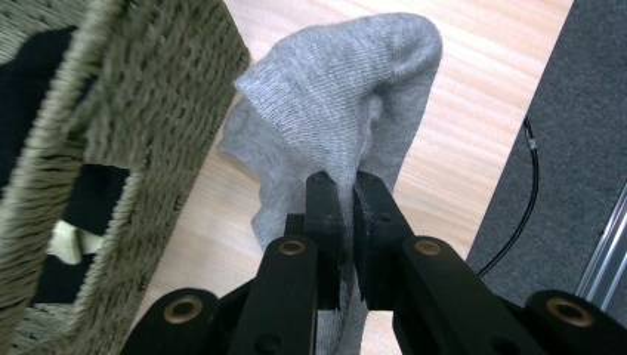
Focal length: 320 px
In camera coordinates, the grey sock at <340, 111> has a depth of 0.091 meters.
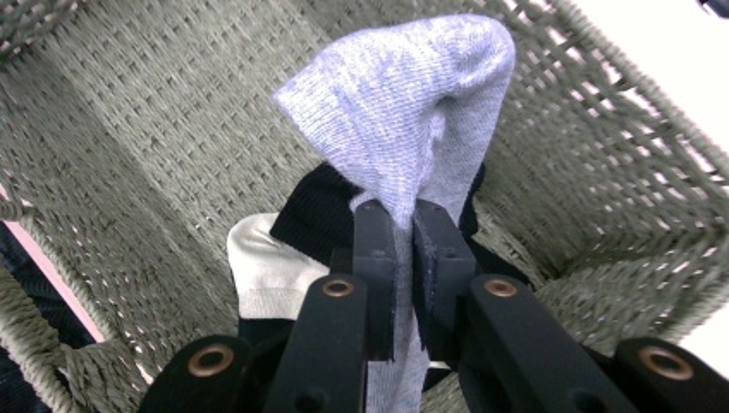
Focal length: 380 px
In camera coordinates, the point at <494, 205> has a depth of 0.258 meters.
